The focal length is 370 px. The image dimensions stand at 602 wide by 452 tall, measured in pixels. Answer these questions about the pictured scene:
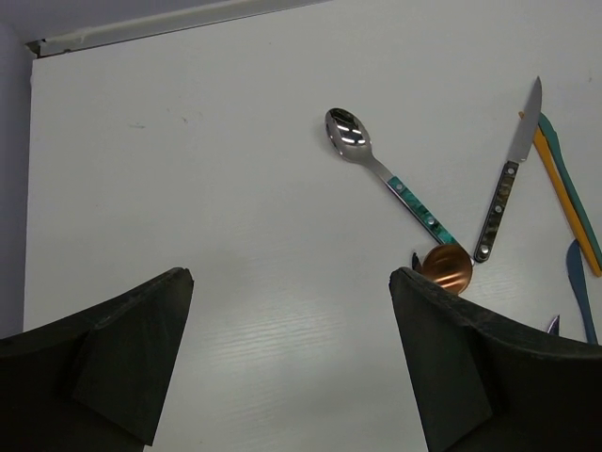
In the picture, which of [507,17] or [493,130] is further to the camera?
[507,17]

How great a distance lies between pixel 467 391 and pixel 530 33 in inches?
19.85

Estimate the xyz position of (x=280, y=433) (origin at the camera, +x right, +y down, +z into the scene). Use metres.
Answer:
(-0.020, 0.174, 0.315)

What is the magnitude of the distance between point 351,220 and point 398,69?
19.8 cm

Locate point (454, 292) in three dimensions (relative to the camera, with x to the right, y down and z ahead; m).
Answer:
(0.136, 0.055, 0.330)

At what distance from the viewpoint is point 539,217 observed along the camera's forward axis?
1.192ft

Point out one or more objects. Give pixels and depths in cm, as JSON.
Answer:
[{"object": "steel knife", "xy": [514, 169], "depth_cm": 37.5}, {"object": "teal handle", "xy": [421, 213], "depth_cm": 36.2}, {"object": "copper spoon", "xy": [447, 266], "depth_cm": 32.8}]

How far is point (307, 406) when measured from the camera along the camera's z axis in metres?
0.321

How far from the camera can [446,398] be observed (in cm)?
9.3

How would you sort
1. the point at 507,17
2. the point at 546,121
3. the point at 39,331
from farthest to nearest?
the point at 507,17, the point at 546,121, the point at 39,331

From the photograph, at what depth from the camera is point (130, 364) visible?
0.099 metres

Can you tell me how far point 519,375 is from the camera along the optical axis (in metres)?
0.060

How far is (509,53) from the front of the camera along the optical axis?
428mm

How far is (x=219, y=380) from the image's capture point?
0.331 m

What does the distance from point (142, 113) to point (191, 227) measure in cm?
16.0

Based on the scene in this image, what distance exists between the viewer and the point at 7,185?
1.334 feet
